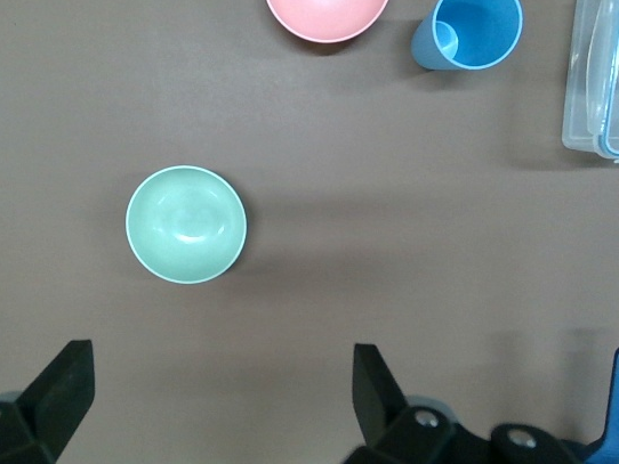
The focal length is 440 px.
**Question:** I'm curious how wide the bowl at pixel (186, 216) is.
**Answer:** I'd say 13.6 centimetres.

